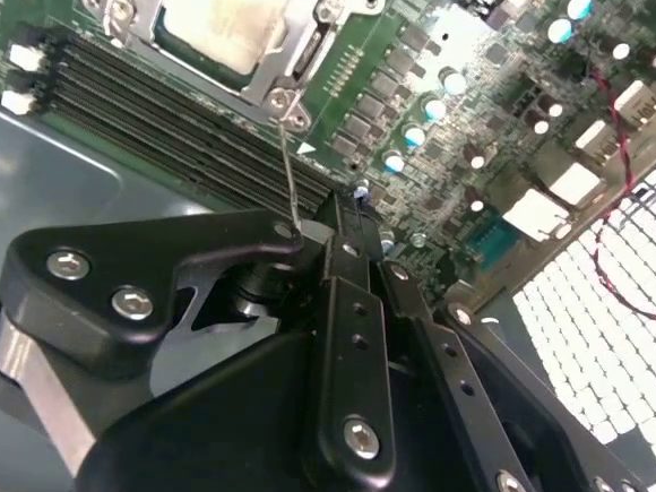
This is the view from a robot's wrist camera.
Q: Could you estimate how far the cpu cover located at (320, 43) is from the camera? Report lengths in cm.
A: 17.6 cm
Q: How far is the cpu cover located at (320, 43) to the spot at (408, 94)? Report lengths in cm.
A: 4.2 cm
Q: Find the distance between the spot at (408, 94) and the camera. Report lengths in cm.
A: 18.9 cm
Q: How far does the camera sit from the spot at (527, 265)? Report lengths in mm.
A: 201 mm
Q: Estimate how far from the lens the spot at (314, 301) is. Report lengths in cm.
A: 10.1 cm
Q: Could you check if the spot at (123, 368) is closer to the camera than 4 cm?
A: No
